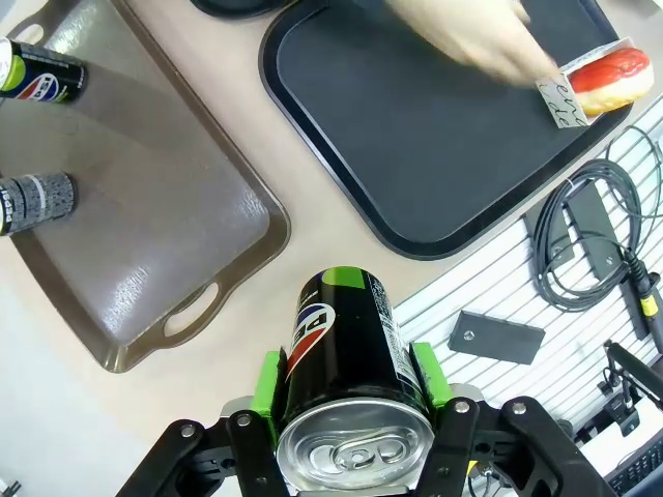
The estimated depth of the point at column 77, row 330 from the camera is 35.8 cm.
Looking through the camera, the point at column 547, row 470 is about 7.4 cm away.
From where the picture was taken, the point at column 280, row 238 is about 33.2 cm away.
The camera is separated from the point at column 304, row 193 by 33.4 cm.
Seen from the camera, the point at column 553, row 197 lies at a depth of 45.9 cm.
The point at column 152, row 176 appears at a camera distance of 32.9 cm.
